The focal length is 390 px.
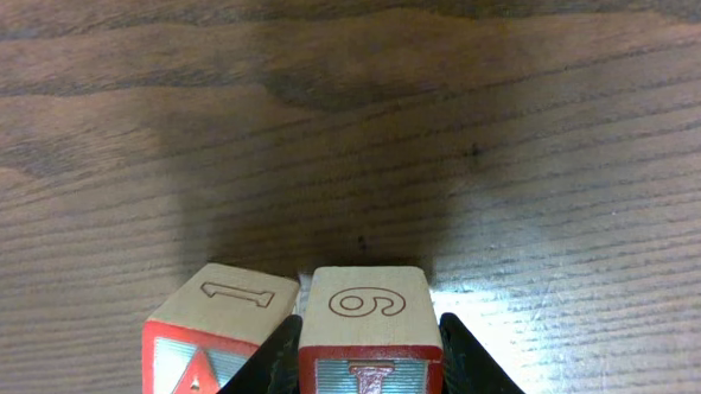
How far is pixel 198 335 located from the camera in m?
0.088

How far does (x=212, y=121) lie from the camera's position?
10.4 cm

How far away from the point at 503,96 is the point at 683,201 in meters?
0.053

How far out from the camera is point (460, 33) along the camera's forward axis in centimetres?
9.0

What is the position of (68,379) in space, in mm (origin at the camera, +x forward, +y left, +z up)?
(136, 99, -64)

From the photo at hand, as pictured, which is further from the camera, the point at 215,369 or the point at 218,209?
the point at 218,209

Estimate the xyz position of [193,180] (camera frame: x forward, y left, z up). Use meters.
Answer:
(0.109, 0.044, 0.004)

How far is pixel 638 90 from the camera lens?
8.8cm

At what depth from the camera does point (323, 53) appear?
96 mm

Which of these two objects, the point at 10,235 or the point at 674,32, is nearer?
the point at 674,32

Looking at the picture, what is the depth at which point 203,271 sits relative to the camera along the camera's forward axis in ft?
0.360

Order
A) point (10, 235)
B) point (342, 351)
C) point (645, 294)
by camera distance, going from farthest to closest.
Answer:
point (10, 235), point (645, 294), point (342, 351)

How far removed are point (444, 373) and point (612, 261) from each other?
64 mm

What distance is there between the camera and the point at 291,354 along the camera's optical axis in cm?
7.8

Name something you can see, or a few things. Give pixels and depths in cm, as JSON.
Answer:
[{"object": "cube", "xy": [218, 311], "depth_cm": 9.5}]

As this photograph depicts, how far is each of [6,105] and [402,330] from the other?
0.124m

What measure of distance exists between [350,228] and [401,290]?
0.074 ft

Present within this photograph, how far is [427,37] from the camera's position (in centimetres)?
9.1
